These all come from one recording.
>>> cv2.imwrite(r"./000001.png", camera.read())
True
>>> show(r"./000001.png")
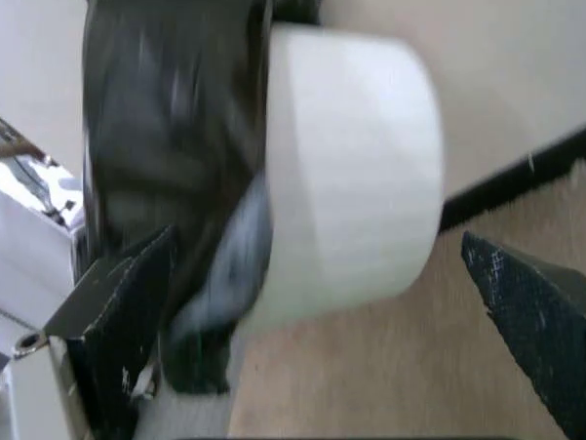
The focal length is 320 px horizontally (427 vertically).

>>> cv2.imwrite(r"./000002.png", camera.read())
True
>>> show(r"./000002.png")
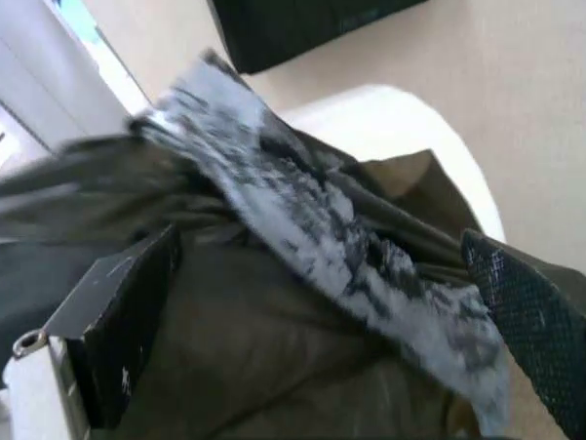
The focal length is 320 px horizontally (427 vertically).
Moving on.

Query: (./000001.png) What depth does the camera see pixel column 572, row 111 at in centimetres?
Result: 45.1
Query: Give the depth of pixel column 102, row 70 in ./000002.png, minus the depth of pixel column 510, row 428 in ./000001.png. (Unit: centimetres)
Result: 83.0
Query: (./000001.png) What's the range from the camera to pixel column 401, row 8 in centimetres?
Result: 41.5
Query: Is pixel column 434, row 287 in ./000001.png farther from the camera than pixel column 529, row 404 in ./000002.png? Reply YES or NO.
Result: YES
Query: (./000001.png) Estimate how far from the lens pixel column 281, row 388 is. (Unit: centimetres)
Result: 77.1
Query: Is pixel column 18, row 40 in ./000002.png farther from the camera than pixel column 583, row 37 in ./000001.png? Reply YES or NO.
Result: YES
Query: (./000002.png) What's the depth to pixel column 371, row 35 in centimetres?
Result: 37.4
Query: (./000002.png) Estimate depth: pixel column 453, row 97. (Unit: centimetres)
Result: 37.0
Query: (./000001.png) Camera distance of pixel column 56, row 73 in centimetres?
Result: 57.7
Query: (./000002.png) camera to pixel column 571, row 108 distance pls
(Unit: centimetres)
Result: 31.6
